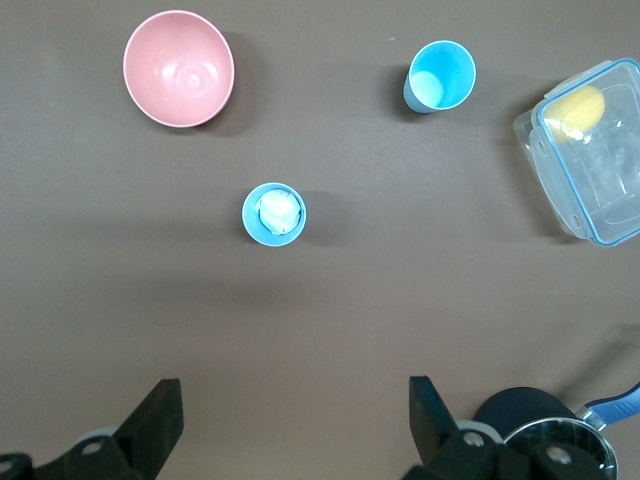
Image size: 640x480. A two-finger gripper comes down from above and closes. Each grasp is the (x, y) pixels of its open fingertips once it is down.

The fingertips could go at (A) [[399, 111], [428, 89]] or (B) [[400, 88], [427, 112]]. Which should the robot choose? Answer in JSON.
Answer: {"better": "A", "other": "finger_hits_object"}

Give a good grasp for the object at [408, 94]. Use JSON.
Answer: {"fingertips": [[402, 101], [421, 90]]}

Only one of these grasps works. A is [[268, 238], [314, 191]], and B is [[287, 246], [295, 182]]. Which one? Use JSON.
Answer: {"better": "B", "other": "finger_hits_object"}

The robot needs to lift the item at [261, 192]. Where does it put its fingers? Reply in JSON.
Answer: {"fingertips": [[288, 246], [293, 181]]}

